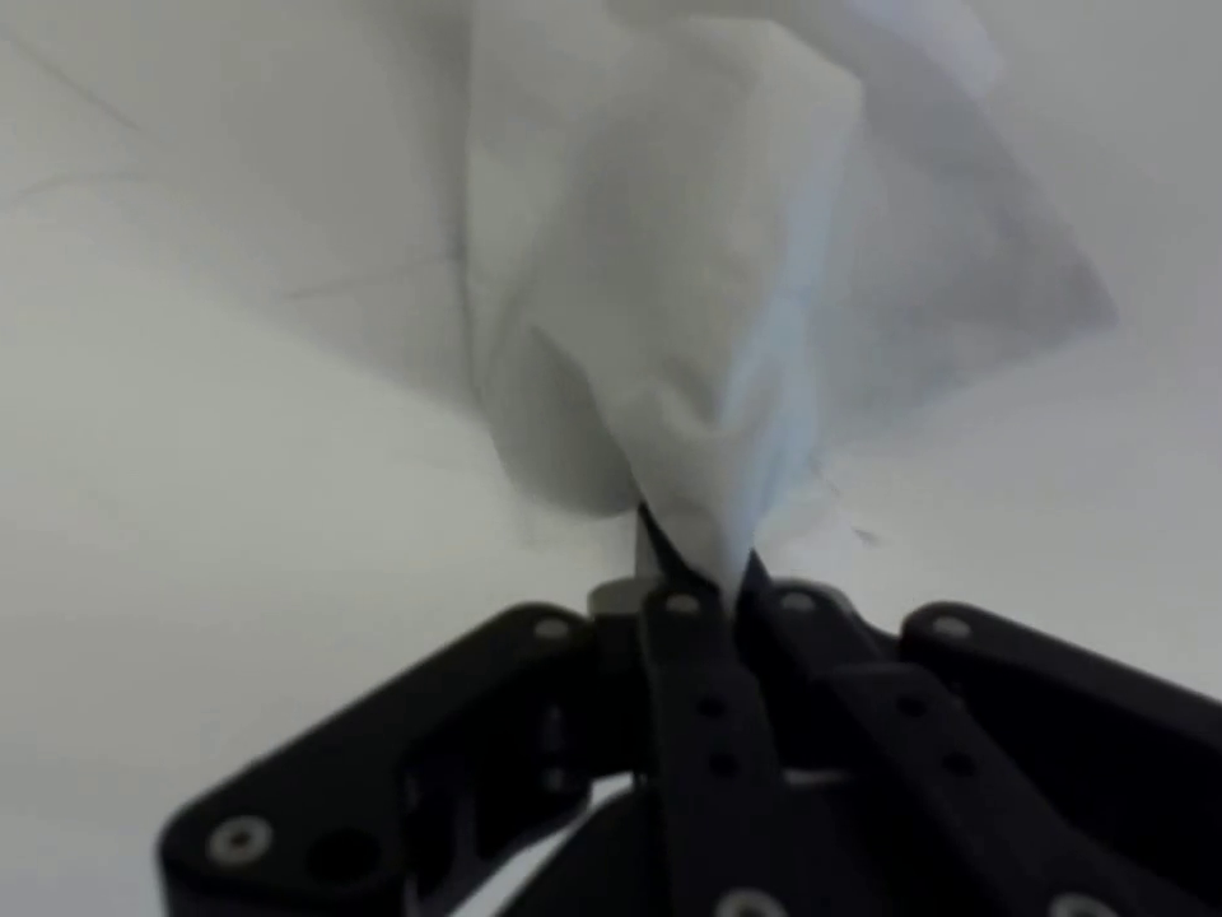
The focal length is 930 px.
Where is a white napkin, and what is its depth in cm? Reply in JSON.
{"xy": [768, 246], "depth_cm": 14.2}
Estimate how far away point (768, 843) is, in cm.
7.6
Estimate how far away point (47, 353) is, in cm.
16.0
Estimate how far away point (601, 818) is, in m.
0.092
